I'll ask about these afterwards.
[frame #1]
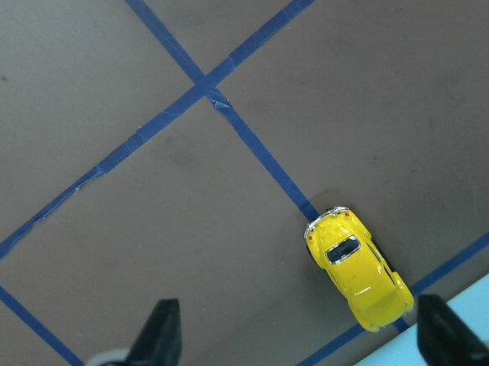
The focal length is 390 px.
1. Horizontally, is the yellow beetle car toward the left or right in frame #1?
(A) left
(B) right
(B) right
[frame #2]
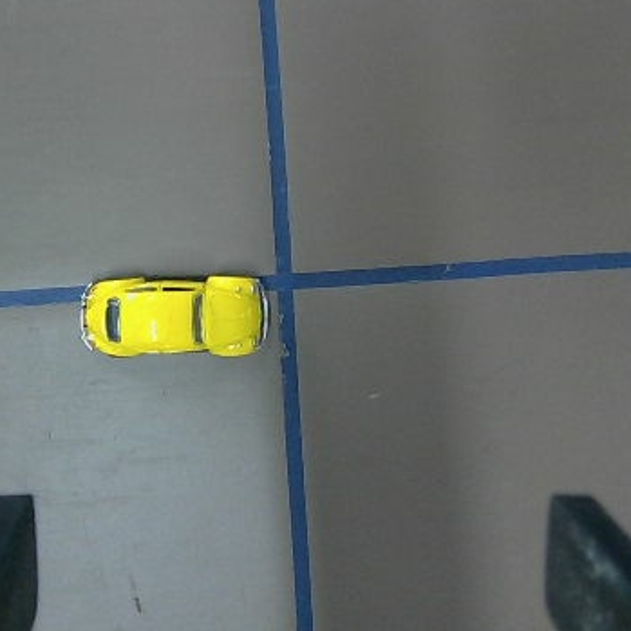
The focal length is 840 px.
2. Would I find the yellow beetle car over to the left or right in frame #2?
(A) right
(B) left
(B) left
